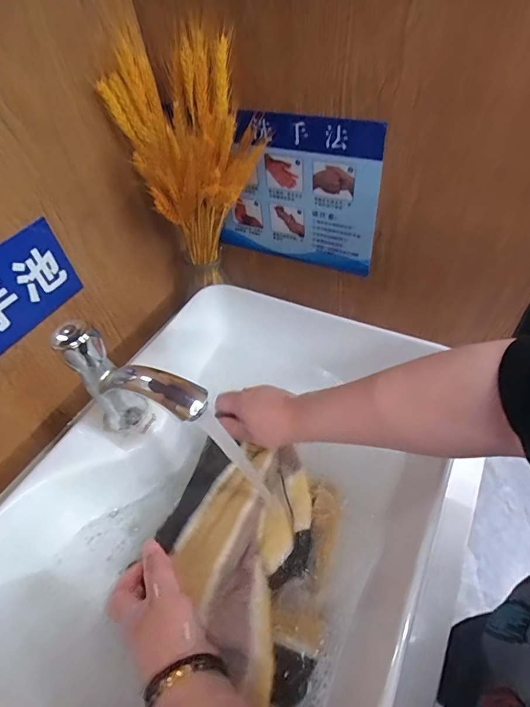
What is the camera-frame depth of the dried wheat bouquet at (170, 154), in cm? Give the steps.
Edge pixels: (115, 64), (223, 281)
True size across the view ≈ 29.9 cm
Size in the image = √((223 − 115)² + (281 − 64)²) = 242 px
Focal length ≈ 390 px
Distance = focal length × true size / size in the image = 390 × 29.9 / 242 = 48.2 cm
